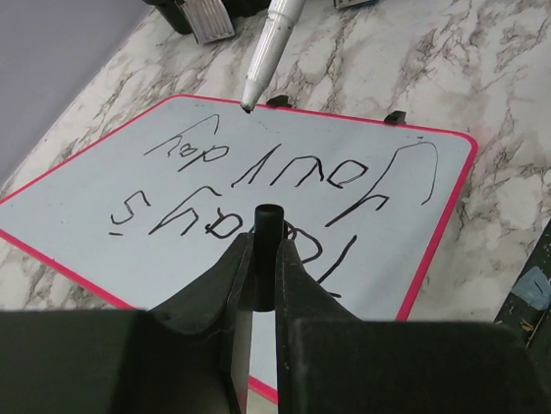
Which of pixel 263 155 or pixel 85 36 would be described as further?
pixel 85 36

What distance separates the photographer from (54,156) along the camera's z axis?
2.088 feet

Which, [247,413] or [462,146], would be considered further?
[247,413]

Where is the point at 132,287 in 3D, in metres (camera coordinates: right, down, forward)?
(-0.106, 0.059, 0.285)

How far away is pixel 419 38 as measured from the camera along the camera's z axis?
0.480 metres

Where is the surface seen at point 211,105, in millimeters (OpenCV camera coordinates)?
(-85, -135, 512)

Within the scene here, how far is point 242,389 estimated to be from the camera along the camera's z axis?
0.097 meters

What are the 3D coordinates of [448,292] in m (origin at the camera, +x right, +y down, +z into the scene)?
(0.163, 0.081, 0.362)

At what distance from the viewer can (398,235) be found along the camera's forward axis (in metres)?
0.281

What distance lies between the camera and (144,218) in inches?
13.61

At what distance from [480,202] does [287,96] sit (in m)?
0.256

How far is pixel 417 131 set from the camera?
0.383 metres

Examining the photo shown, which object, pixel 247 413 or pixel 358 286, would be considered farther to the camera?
pixel 247 413

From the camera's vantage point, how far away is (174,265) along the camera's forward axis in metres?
0.296

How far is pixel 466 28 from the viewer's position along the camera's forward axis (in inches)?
18.22

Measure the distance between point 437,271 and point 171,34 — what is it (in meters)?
0.568

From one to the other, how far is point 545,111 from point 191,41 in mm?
514

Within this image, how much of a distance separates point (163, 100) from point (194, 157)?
0.621 feet

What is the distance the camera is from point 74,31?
0.639 m

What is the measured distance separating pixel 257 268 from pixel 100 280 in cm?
19.9

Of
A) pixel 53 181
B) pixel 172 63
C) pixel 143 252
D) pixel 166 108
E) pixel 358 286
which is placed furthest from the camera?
pixel 172 63

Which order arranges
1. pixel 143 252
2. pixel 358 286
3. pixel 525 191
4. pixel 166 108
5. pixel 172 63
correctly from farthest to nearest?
pixel 172 63, pixel 166 108, pixel 525 191, pixel 143 252, pixel 358 286
